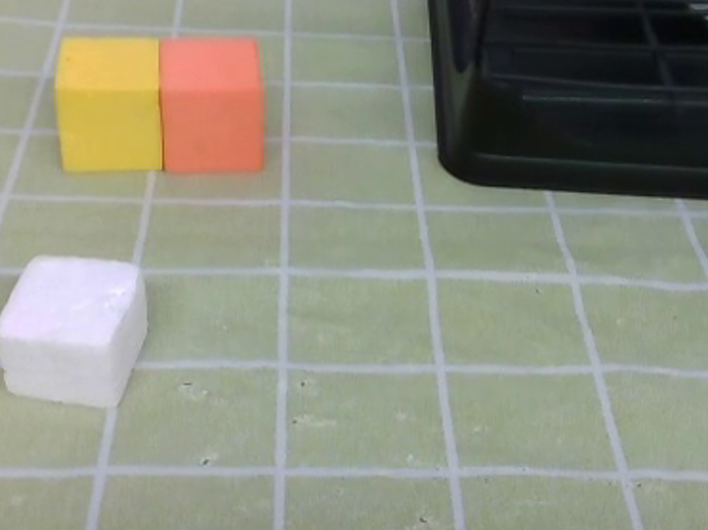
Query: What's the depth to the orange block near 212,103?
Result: Approximately 0.421 m.
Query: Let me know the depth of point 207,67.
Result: I'd say 0.427 m.
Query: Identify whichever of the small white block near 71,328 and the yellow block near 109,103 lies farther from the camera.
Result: The yellow block is deeper.
